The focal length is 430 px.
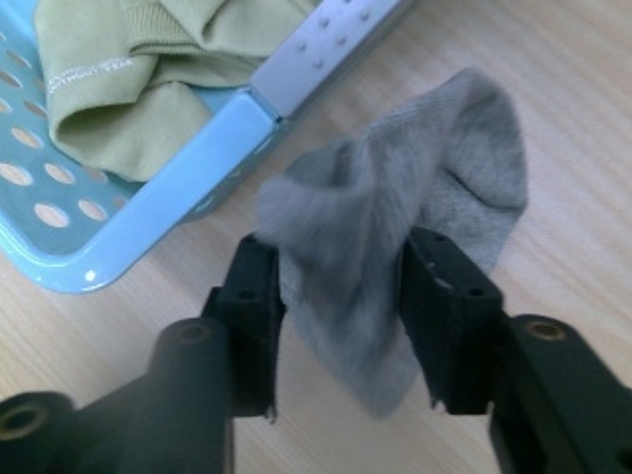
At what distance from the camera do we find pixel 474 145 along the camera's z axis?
13.4cm

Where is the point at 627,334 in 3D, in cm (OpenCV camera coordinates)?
(11.2, 3.5, 15.7)

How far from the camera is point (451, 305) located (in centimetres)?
7.6

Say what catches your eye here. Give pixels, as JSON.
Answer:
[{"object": "grey sock", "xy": [399, 198]}]

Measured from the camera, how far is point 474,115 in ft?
0.429

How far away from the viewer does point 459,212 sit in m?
0.141

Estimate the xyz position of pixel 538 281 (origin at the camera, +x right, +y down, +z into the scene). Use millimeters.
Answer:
(82, 16, 160)

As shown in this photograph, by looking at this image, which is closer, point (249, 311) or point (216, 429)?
point (216, 429)

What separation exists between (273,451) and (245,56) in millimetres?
159

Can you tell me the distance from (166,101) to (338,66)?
9.2 centimetres

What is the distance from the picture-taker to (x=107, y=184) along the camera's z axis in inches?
5.45

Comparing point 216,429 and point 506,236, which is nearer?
point 216,429

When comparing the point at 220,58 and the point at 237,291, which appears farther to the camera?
the point at 220,58

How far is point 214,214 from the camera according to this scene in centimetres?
17.6

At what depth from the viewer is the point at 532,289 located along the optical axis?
16.1 cm

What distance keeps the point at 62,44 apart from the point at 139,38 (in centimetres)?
3.2

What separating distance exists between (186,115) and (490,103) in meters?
0.103

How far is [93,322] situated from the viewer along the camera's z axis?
19.0 cm
